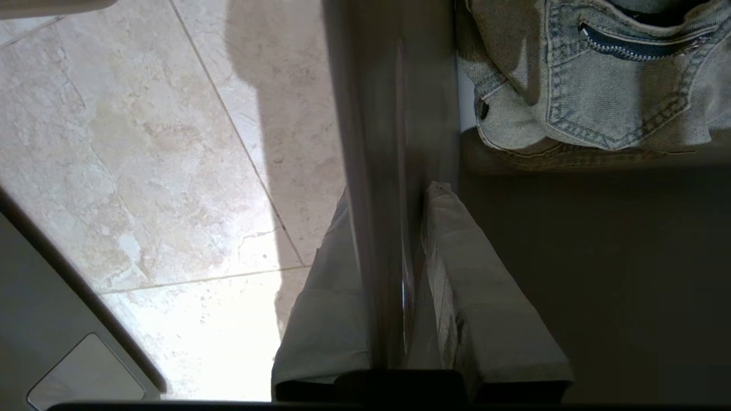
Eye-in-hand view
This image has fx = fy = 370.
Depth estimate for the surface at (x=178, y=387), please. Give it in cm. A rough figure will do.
Its depth is about 74 centimeters.
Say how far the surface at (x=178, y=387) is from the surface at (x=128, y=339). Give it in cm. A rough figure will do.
Approximately 14 centimeters.
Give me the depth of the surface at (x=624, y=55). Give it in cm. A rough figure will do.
It's about 19 centimeters away.
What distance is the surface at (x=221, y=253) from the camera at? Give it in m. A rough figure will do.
Around 0.52 meters.
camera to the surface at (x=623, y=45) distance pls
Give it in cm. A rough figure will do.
I'd estimate 19 centimeters.
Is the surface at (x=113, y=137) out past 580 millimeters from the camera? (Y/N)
N
